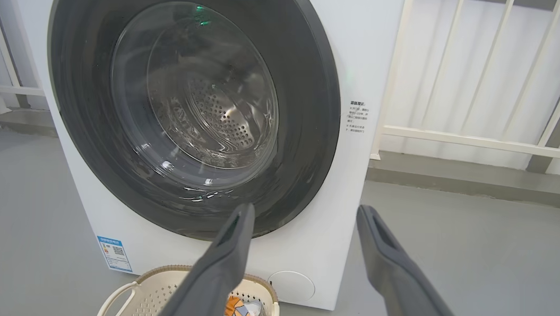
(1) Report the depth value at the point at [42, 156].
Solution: Estimated at 1301 mm.
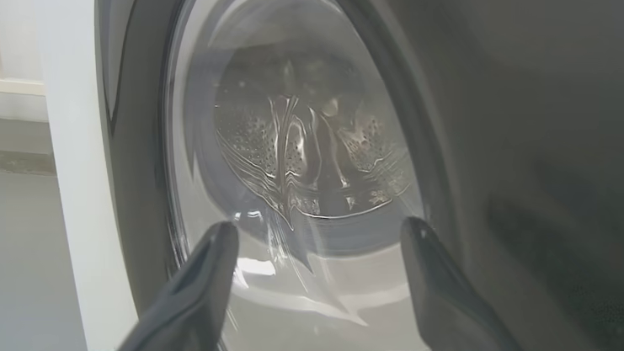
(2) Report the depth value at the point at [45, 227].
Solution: Estimated at 981 mm.
